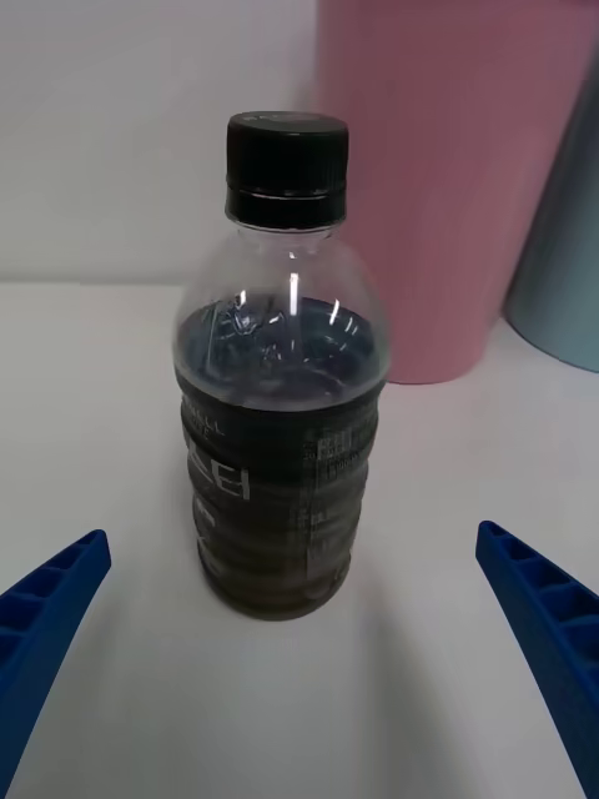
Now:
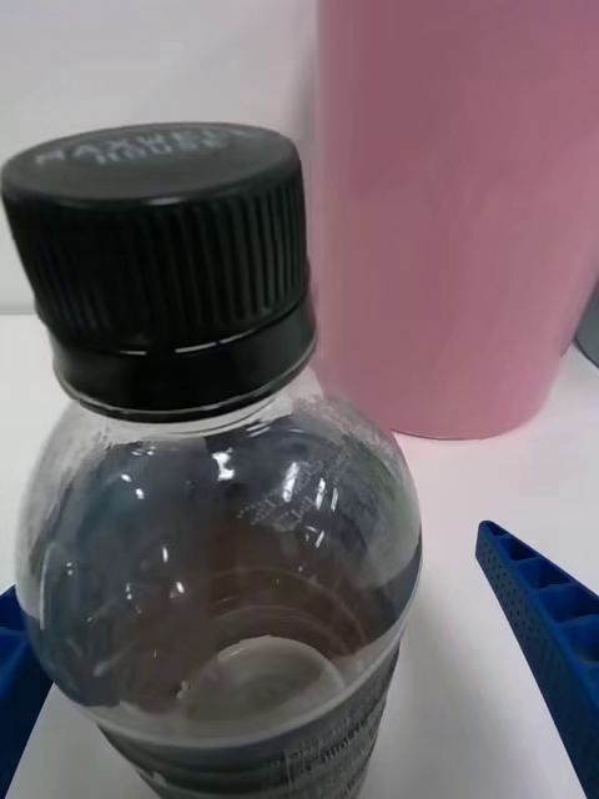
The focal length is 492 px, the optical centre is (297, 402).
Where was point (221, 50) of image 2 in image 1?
[233, 69]
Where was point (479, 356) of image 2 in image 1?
[431, 313]
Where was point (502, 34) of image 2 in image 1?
[447, 77]
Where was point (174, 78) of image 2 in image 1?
[192, 88]
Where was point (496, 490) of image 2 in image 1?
[442, 417]
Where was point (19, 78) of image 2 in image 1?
[62, 79]
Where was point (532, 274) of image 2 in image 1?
[469, 248]
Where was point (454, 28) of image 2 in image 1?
[416, 70]
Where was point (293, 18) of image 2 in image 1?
[292, 49]
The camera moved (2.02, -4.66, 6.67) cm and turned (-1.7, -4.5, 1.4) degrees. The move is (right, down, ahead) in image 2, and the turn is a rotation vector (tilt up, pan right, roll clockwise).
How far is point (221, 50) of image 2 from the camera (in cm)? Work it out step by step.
Same point in image 1: (233, 69)
Lens distortion: small
Corrected for the turn = (233, 69) rotated by (1.7, 4.5, -1.4) degrees = (263, 51)
Parallax in x = 263 − 221 = 42 px
Pixels from centre = 263 − 297 = -34 px
Depth = (focal length × move right − pixels from centre × move ahead) ÷ parallax = (492 × 2.02 − (-34) × 6.67) ÷ 42 = (993.84 − (-226.78)) ÷ 42 = 1220.62 ÷ 42 = 29.1 cm
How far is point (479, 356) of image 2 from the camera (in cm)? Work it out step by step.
Same point in image 1: (431, 313)
Lens distortion: small
Corrected for the turn = (431, 313) rotated by (1.7, 4.5, -1.4) degrees = (472, 292)
Parallax in y = 292 − 356 = -64 px
Pixels from centre = 292 − 402 = -110 px
Depth = (focal length × move down − pixels from centre × move ahead) ÷ parallax = (492 × (-4.66) − (-110) × 6.67) ÷ (-64) = (-2292.72 − (-733.7)) ÷ (-64) = -1559.02 ÷ (-64) = 24.4 cm
